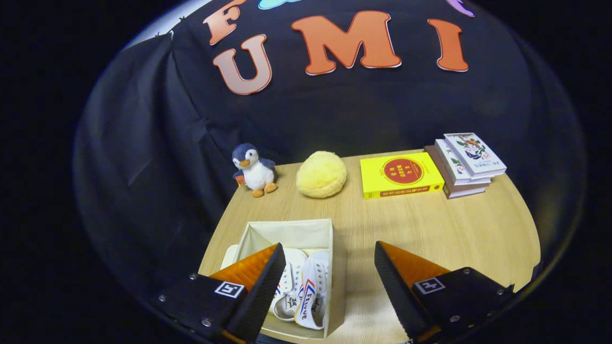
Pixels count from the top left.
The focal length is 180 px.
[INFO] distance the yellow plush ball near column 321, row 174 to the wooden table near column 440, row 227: 387 millimeters
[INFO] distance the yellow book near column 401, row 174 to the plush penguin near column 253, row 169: 512 millimeters
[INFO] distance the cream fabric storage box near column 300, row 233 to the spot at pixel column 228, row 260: 304 millimeters
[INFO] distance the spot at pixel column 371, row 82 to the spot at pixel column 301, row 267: 721 millimeters
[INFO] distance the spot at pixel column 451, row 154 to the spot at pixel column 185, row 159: 1257 millimeters
